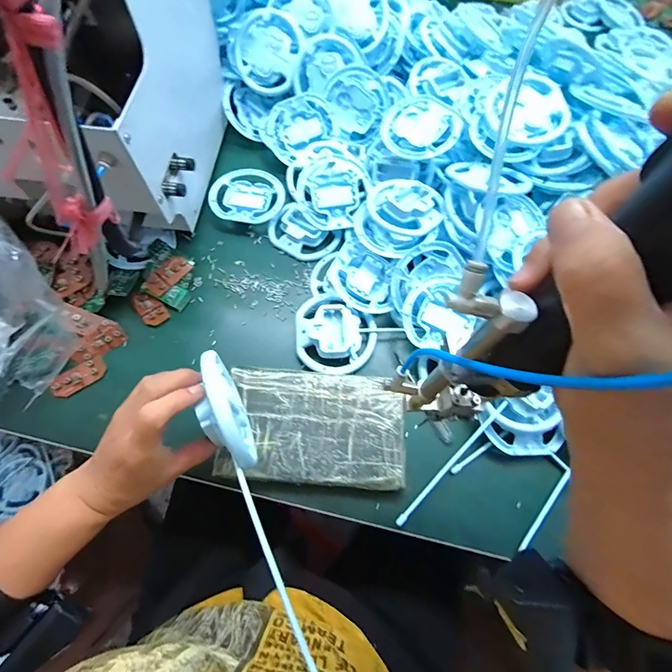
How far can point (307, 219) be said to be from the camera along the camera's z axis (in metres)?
0.515

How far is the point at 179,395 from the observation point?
0.930ft

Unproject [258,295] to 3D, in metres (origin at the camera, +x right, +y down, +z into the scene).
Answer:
(-0.104, -0.054, 0.497)

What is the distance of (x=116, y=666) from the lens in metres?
0.218

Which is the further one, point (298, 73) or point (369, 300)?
point (298, 73)

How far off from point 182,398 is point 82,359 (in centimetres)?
24.7

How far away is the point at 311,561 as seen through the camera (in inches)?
21.06

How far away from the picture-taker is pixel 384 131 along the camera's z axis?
20.50 inches

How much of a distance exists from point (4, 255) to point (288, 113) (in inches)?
16.06

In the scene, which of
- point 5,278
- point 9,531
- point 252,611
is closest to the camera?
point 9,531

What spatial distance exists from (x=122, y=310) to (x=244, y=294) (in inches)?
6.04

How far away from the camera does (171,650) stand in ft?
0.778

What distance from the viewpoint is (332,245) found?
0.527m

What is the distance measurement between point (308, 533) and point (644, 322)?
1.849 ft

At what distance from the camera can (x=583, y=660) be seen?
6.92 inches

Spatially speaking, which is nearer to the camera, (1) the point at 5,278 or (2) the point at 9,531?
(2) the point at 9,531

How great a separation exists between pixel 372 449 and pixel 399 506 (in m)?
0.065

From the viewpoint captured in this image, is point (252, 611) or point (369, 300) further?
point (369, 300)

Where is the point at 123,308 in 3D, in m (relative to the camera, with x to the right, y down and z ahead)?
(-0.272, -0.035, 0.474)

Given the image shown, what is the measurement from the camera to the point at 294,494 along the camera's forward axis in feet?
1.330

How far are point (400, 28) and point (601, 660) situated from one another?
0.728m

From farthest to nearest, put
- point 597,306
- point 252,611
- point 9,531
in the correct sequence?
point 252,611 → point 9,531 → point 597,306

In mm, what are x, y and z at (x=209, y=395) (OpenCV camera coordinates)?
(-97, 46, 284)
